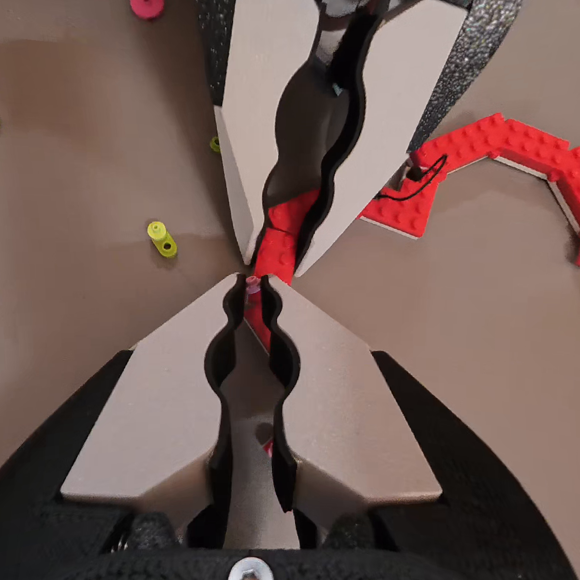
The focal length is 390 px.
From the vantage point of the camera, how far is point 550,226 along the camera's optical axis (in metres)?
0.21

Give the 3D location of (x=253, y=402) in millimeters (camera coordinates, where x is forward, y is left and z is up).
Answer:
(161, 16, -48)

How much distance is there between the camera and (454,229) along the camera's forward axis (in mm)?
197

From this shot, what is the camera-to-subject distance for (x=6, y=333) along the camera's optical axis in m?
0.15

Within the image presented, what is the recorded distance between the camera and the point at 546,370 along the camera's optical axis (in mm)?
188

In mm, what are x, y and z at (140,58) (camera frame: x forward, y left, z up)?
(188, 74, 111)

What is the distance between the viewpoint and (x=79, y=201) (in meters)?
0.17

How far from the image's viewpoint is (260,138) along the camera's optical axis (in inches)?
5.26

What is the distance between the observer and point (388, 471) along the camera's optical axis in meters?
0.07

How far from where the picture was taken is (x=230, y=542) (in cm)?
14.6

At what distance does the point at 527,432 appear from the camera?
17.9 centimetres

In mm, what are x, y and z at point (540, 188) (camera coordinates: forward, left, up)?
(210, -122, 49)
